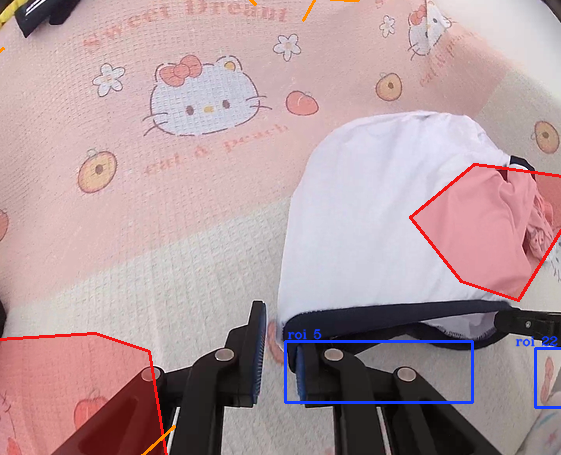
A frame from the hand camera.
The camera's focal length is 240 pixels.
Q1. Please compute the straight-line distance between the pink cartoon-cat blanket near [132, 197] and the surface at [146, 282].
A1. ~12.9cm

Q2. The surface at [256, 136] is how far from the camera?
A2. ~34.8cm

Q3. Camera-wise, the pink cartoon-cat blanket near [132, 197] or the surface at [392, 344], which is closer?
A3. the surface at [392, 344]

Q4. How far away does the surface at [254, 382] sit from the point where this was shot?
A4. ~6.6cm

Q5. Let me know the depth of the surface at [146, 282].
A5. ~20.3cm

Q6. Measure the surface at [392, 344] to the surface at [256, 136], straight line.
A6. ~32.3cm

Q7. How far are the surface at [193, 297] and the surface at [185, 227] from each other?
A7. ~8.3cm

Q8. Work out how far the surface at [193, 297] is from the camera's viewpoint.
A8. ~19.5cm

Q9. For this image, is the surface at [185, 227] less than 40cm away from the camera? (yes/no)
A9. yes

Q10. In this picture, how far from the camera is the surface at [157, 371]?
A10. ~6.4cm

